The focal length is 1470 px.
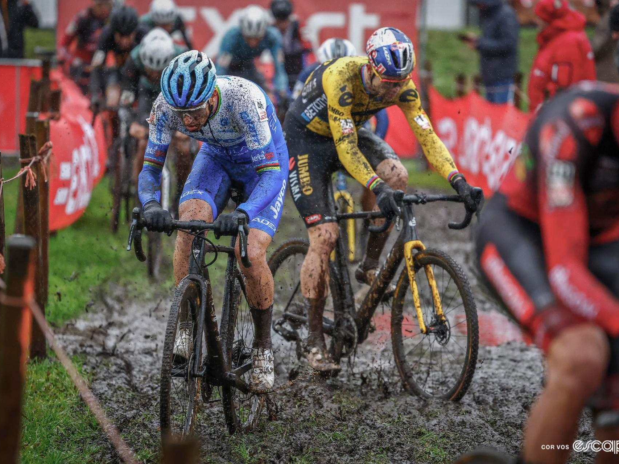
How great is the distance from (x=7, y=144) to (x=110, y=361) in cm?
1482

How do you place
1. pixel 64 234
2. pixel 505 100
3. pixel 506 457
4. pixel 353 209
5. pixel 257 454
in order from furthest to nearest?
pixel 505 100 > pixel 64 234 > pixel 353 209 > pixel 257 454 > pixel 506 457

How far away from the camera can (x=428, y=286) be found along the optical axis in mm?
10762

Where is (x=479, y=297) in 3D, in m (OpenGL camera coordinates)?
(1.80, -0.70, -15.57)

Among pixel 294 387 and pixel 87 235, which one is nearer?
pixel 294 387

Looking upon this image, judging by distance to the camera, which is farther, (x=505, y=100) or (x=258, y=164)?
(x=505, y=100)

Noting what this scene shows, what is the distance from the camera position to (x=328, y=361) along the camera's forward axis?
10.9 metres

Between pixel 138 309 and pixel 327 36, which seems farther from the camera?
pixel 327 36

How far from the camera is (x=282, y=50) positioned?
24.9 meters

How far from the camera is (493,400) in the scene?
34.0 feet

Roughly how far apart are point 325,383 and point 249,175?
1.79 m

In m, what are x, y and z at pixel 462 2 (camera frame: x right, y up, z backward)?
(4.23, 6.35, -40.77)

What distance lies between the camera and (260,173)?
933 centimetres

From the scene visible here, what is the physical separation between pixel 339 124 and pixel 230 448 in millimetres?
2986

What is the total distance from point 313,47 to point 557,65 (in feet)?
40.1

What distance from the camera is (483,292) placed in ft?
50.1

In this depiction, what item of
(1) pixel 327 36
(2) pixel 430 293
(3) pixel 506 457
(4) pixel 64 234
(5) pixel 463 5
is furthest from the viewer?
(5) pixel 463 5

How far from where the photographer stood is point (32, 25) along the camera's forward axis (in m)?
28.7

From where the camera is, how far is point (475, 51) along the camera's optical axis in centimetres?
4643

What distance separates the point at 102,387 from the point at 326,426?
1908mm

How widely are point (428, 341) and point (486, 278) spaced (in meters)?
5.02

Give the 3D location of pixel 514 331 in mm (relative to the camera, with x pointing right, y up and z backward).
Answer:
(1913, -928, -13728)

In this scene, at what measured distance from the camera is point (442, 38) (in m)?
47.9
